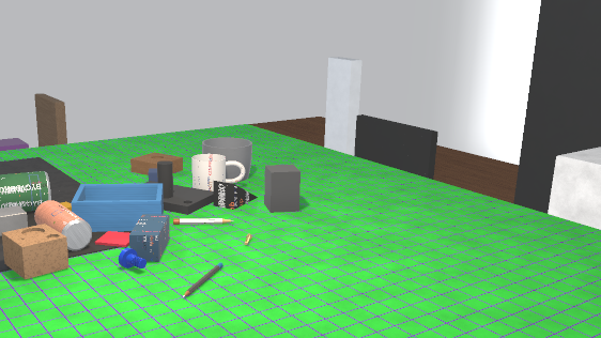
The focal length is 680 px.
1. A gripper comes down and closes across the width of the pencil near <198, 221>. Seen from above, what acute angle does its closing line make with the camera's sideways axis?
Around 81°.
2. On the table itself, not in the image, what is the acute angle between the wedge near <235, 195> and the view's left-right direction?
Around 64°.
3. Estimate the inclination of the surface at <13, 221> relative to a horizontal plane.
Around 90°.
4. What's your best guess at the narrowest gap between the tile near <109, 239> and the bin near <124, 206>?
Around 0.9 cm.
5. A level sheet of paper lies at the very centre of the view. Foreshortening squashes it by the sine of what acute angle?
Around 14°.
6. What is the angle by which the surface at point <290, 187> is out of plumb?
Around 0°.
